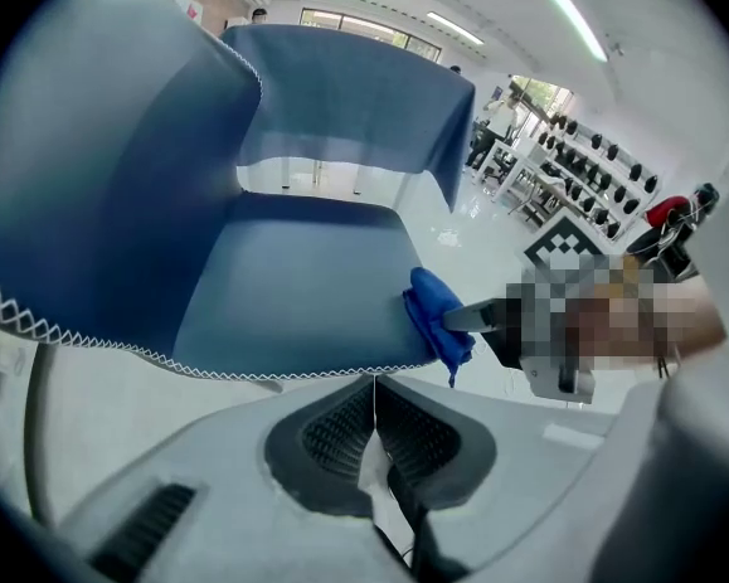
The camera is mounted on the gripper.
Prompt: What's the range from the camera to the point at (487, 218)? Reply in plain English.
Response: Relative to the camera, the point at (487, 218) sits at a depth of 69.1 in.

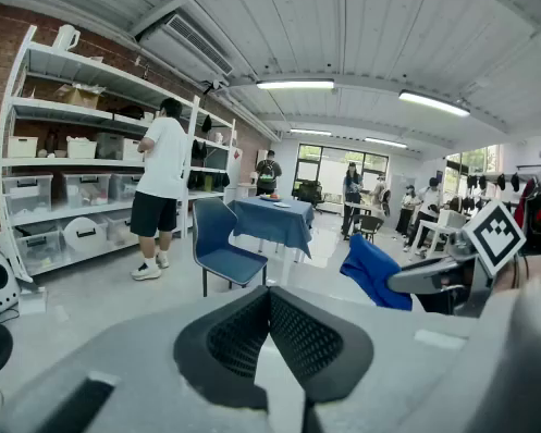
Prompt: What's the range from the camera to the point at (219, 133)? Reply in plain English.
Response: Relative to the camera, the point at (219, 133) sits at a depth of 97.9 in.

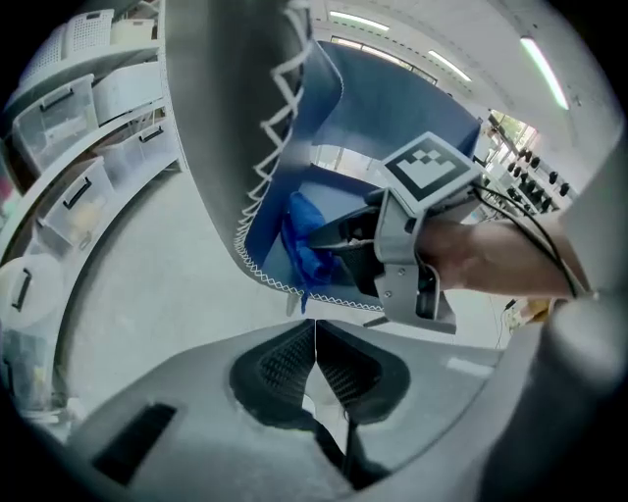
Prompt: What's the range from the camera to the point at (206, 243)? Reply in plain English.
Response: Relative to the camera, the point at (206, 243) sits at a depth of 25.1 in.

